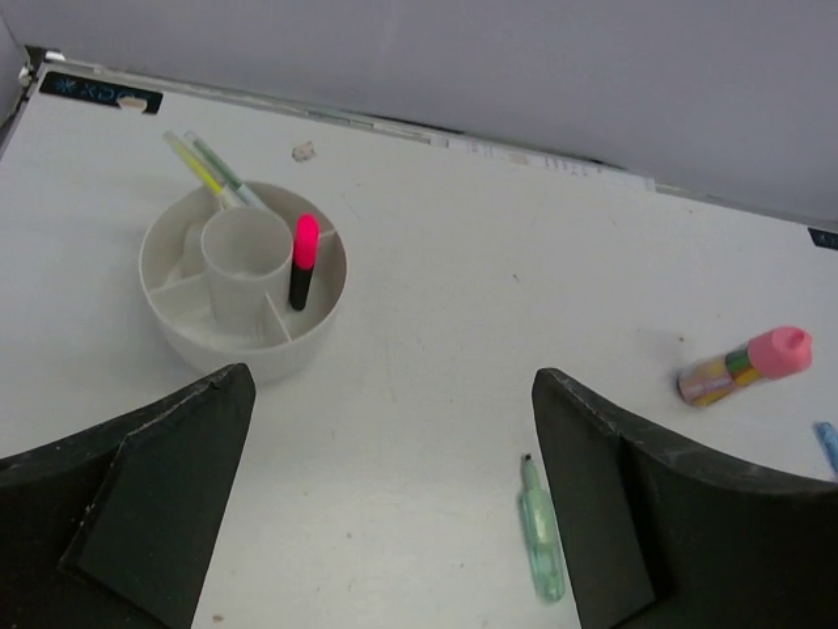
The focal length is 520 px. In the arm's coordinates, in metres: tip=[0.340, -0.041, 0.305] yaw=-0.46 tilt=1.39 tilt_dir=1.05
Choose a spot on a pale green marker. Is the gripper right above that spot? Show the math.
Pale green marker: at (537, 505)
Spot straight below the gripper: (298, 514)
Gap right in the image ≈ 0.199 m
Gap up in the image ≈ 0.013 m
Image right, in the arm's axes = (cos(yaw), sin(yaw)) = (cos(-0.46), sin(-0.46)) = (0.896, -0.444)
Image up, in the arm's axes = (-sin(yaw), cos(yaw)) = (0.444, 0.896)
Move = gap right · image right + gap up · image up = 0.199 · (0.896, -0.444) + 0.013 · (0.444, 0.896) = (0.184, -0.077) m
Goal = tip + move = (0.340, -0.041) + (0.184, -0.077) = (0.524, -0.118) m
Distance to move = √(0.184² + (-0.077)²) = 0.199 m
Lined up (within 0.02 m)? 0.199 ≥ 0.02, so no
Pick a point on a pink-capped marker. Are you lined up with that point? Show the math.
Pink-capped marker: at (307, 236)
Spot straight below the gripper: (298, 514)
Gap right in the image ≈ -0.023 m
Gap up in the image ≈ 0.167 m
Image right, in the arm's axes = (cos(yaw), sin(yaw)) = (cos(-0.46), sin(-0.46)) = (0.896, -0.444)
Image up, in the arm's axes = (-sin(yaw), cos(yaw)) = (0.444, 0.896)
Move = gap right · image right + gap up · image up = -0.023 · (0.896, -0.444) + 0.167 · (0.444, 0.896) = (0.054, 0.160) m
Goal = tip + move = (0.340, -0.041) + (0.054, 0.160) = (0.394, 0.119) m
Distance to move = √(0.054² + 0.160²) = 0.169 m
Lined up (within 0.02 m)? 0.169 ≥ 0.02, so no
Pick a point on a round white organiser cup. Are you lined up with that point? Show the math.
Round white organiser cup: at (237, 249)
Spot straight below the gripper: (298, 514)
Gap right in the image ≈ -0.073 m
Gap up in the image ≈ 0.184 m
Image right, in the arm's axes = (cos(yaw), sin(yaw)) = (cos(-0.46), sin(-0.46)) = (0.896, -0.444)
Image up, in the arm's axes = (-sin(yaw), cos(yaw)) = (0.444, 0.896)
Move = gap right · image right + gap up · image up = -0.073 · (0.896, -0.444) + 0.184 · (0.444, 0.896) = (0.016, 0.197) m
Goal = tip + move = (0.340, -0.041) + (0.016, 0.197) = (0.356, 0.156) m
Distance to move = √(0.016² + 0.197²) = 0.198 m
Lined up (within 0.02 m)? 0.198 ≥ 0.02, so no
